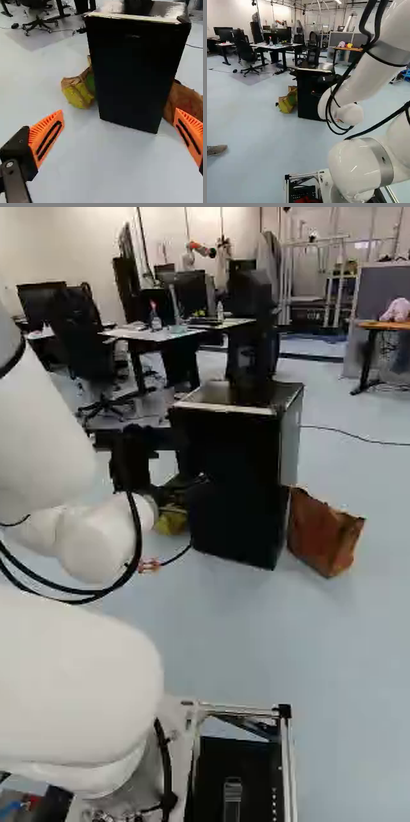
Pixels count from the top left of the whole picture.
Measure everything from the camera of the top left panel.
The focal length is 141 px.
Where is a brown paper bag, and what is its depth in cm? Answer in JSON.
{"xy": [193, 104], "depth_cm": 97.9}
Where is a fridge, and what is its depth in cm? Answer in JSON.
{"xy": [134, 67], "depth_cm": 72.8}
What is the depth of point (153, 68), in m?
0.699
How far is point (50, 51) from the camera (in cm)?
203.8
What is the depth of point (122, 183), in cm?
82.2
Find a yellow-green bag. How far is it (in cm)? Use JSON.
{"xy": [79, 89], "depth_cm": 118.0}
